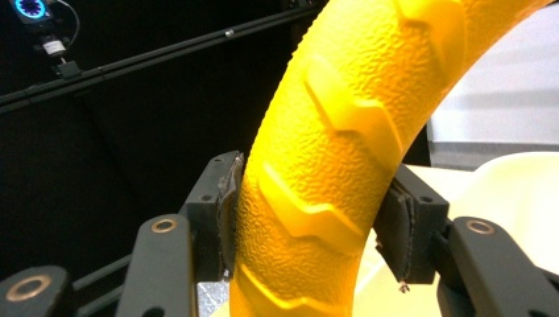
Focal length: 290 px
which is nearer, the point at x=135, y=163 or the point at x=189, y=233
the point at x=189, y=233

Less than 0.1m between the lens and the knobbly tread located at x=330, y=164?
yes

For this image, is the camera closer to the point at x=529, y=275 or not, when compared with the point at x=107, y=234?
yes

Is the point at x=223, y=24 nearer to the camera than the point at x=439, y=145, or the other way round?
the point at x=223, y=24

